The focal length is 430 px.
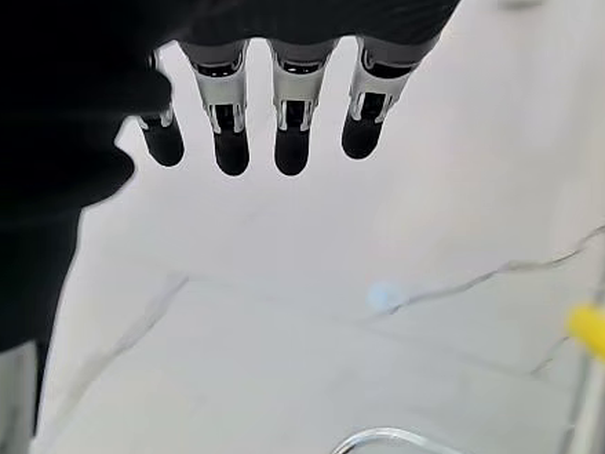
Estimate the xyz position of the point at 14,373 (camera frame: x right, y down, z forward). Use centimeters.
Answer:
(-4.2, 2.1, 6.0)

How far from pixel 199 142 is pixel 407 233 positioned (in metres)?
0.433

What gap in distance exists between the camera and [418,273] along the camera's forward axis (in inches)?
28.59

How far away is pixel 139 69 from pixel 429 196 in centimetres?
70.6

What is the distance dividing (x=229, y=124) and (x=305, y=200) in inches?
24.00

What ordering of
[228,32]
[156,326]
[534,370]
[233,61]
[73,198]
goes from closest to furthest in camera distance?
[73,198]
[228,32]
[233,61]
[534,370]
[156,326]

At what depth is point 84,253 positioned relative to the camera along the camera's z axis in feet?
3.092

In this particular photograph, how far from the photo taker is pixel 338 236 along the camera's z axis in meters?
0.764

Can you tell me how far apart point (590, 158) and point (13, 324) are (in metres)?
0.765

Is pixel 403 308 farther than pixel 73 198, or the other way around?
pixel 403 308

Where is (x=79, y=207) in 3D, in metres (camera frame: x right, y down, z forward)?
(-0.034, -0.003, 0.063)

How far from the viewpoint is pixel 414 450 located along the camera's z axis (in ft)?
2.355

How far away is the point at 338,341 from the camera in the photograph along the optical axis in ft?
2.479

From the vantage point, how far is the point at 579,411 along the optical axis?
25.67 inches

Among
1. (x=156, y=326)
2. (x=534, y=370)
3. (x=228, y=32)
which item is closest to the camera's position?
(x=228, y=32)

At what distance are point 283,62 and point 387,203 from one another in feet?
2.059

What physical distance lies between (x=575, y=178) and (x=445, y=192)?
17.0cm

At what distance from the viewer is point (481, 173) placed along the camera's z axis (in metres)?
0.709

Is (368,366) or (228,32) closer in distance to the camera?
(228,32)

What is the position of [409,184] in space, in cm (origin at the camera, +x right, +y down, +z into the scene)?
(17.2, -6.8, 73.7)

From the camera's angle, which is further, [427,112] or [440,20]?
[427,112]

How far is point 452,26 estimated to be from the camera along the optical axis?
73.0 centimetres

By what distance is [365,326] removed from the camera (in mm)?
745
